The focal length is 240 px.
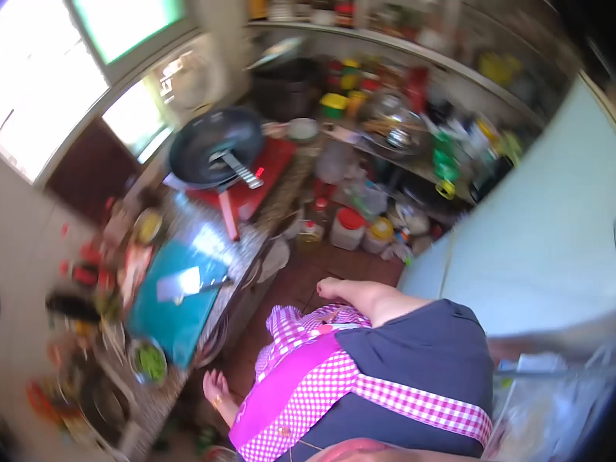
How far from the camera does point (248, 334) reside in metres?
1.261

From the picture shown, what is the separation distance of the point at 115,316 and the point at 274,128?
989mm

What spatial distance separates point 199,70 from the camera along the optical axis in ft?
2.500

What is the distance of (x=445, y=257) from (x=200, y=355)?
977mm

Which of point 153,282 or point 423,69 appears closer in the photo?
point 153,282

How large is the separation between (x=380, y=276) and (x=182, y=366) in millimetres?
1213

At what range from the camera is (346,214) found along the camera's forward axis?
130.1 centimetres

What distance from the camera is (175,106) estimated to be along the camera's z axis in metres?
0.788

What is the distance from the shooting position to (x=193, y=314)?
2.164 ft

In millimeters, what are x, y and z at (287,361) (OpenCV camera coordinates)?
(-25, 180, 288)

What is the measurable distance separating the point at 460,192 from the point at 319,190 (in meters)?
0.803

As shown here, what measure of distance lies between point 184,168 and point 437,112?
1197 mm

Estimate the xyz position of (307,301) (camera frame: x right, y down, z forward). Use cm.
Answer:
(0.1, 45.6, 147.7)

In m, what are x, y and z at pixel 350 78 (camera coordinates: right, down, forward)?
(0.217, -0.716, 0.932)

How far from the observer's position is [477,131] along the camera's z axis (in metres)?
0.794

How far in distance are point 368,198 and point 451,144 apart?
1.719 feet

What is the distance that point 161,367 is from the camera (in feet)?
1.854

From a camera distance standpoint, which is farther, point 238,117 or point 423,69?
point 423,69

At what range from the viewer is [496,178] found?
2.095 feet

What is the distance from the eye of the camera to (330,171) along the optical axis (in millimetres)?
1273
